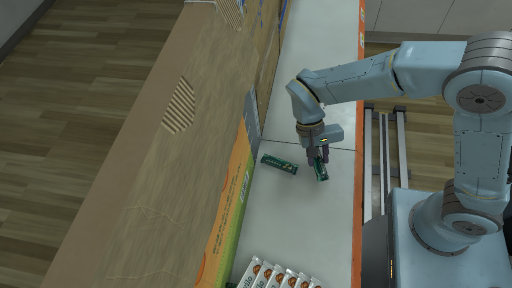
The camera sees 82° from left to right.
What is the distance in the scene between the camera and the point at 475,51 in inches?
16.02

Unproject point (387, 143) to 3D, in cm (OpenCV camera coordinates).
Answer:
(82.4, -0.3, 184.2)

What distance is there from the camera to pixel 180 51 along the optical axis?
35.5cm

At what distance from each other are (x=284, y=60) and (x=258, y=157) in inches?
15.83

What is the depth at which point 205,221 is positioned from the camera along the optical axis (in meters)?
0.382

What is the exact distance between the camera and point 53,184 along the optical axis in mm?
1948

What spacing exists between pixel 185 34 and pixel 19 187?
2219 mm

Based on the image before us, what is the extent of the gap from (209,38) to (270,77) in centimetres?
56.1

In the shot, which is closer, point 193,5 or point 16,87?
point 193,5

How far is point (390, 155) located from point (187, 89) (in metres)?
1.746

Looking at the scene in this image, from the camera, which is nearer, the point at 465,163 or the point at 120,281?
the point at 120,281

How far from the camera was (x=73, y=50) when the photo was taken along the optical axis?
2.674m

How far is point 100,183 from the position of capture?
0.884 feet

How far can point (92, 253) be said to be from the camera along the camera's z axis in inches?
9.30

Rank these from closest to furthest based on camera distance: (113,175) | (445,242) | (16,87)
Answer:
(113,175) < (445,242) < (16,87)

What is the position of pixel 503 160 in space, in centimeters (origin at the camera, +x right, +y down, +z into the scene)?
(42.2, 2.8, 50.1)

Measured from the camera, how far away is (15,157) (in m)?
2.096

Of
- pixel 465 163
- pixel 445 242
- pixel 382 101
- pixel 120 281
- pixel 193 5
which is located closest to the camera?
pixel 120 281

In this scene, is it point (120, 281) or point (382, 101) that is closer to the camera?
point (120, 281)

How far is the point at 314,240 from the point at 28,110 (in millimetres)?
2574

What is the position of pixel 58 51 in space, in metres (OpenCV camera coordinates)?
(-1.804, -0.845, 2.687)

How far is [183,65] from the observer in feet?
1.121

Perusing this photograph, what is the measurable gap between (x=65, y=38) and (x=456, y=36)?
334.9cm
